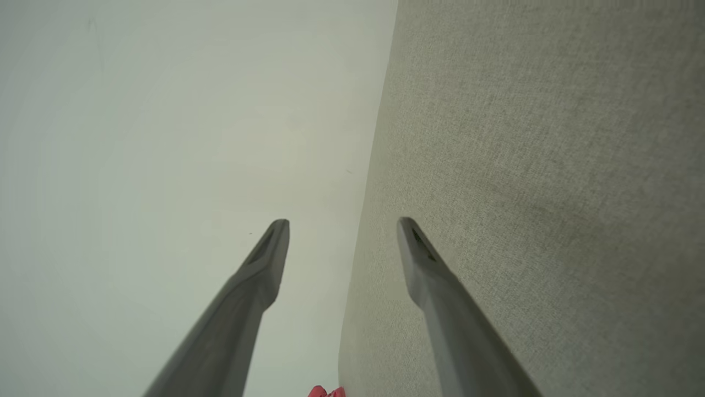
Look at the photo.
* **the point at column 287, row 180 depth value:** 26 in
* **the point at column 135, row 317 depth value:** 32 in
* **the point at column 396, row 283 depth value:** 12 in
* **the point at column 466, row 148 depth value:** 8 in
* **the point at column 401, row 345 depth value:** 11 in
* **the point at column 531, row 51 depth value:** 6 in
